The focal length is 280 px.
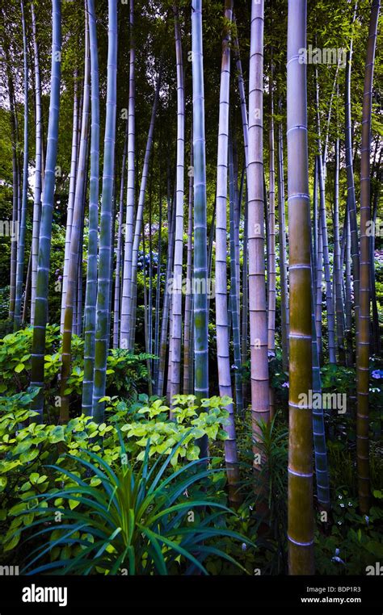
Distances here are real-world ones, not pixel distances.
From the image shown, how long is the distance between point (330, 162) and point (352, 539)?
16.1ft

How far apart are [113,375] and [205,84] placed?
3298 mm

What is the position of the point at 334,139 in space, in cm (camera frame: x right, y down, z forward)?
(181, -213, 359)

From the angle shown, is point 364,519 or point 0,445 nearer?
point 0,445

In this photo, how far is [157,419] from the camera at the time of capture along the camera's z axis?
4.84 feet

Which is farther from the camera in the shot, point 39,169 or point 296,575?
point 39,169

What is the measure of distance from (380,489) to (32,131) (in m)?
6.99

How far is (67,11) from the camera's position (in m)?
2.71

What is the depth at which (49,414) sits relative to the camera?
2.34m

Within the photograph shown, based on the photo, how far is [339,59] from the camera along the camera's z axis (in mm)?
2916

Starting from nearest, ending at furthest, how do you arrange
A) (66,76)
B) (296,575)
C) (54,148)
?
(296,575), (54,148), (66,76)

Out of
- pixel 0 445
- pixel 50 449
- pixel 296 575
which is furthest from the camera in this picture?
pixel 50 449

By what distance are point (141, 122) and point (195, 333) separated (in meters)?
3.92

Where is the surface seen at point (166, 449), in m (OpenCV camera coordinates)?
(-0.10, 0.60, 1.19)

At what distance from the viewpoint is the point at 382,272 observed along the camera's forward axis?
826cm

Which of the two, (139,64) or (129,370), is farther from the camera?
(139,64)

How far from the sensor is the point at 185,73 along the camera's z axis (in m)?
3.21

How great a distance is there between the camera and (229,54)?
195cm

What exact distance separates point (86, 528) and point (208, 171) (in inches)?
192

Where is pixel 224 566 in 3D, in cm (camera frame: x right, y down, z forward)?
(15, 115, 127)

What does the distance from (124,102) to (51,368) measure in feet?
11.8

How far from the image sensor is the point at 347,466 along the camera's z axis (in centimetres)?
219

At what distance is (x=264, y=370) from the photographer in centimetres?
157
